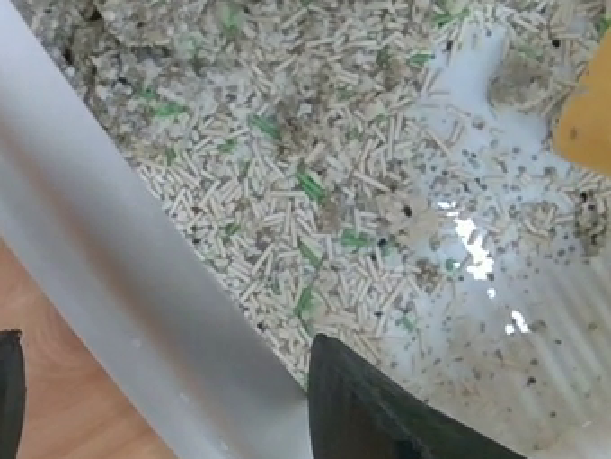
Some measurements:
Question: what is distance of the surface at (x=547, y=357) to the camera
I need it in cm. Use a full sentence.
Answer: Measured from the camera, the surface at (x=547, y=357) is 29.9cm away.

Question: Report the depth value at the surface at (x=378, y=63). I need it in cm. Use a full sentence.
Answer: From the lens, the surface at (x=378, y=63) is about 27.3cm away.

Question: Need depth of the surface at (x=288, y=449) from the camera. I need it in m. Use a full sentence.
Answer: The surface at (x=288, y=449) has a depth from the camera of 0.157m.

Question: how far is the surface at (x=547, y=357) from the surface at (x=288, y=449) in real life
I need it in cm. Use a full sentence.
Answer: A string stretched from the surface at (x=288, y=449) to the surface at (x=547, y=357) would measure 16.8cm.

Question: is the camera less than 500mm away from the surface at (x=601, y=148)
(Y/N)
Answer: Y

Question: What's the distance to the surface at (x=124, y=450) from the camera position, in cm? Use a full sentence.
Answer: The z-distance from the camera to the surface at (x=124, y=450) is 27.5cm.

